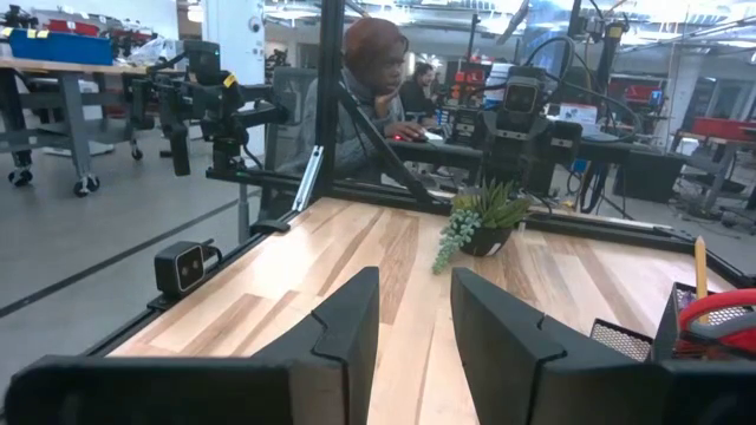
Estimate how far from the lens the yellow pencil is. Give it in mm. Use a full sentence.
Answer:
In this image, the depth of the yellow pencil is roughly 339mm.
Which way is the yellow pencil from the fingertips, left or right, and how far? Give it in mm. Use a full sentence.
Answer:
The lateral offset of the yellow pencil from the gripper fingertips is 277mm right.
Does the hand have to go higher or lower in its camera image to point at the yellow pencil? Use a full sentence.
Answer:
To be aimed dead at the yellow pencil, I should move in my camera view down.
